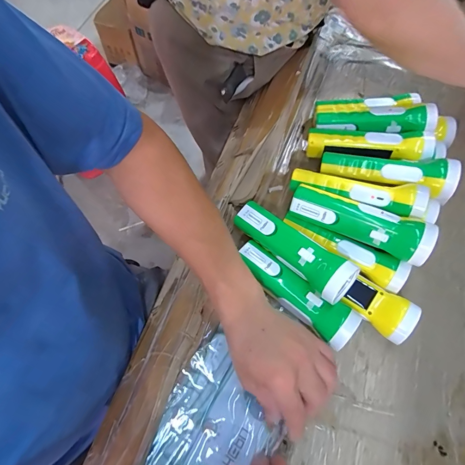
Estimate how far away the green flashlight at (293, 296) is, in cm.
39.4
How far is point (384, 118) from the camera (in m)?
0.440
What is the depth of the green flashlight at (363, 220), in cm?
38.8
